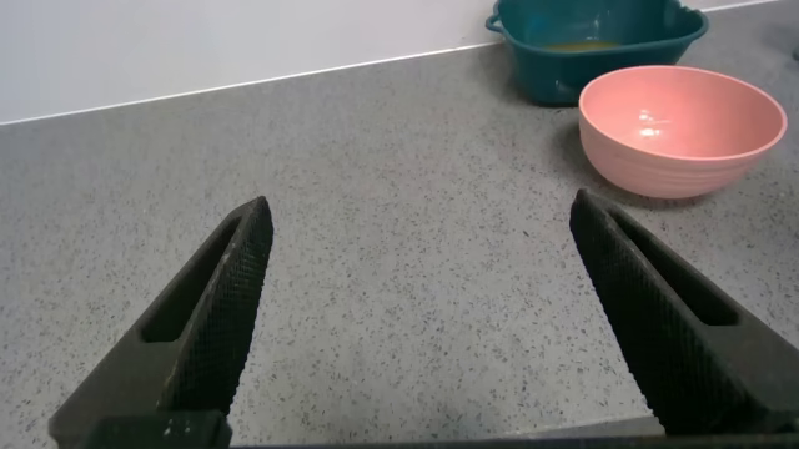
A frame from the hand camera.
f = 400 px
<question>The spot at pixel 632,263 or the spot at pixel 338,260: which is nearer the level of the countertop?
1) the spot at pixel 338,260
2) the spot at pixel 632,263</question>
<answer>1) the spot at pixel 338,260</answer>
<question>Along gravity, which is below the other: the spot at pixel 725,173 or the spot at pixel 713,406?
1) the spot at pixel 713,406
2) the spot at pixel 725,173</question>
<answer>2) the spot at pixel 725,173</answer>
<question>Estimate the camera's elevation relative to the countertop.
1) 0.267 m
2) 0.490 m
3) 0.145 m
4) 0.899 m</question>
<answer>1) 0.267 m</answer>
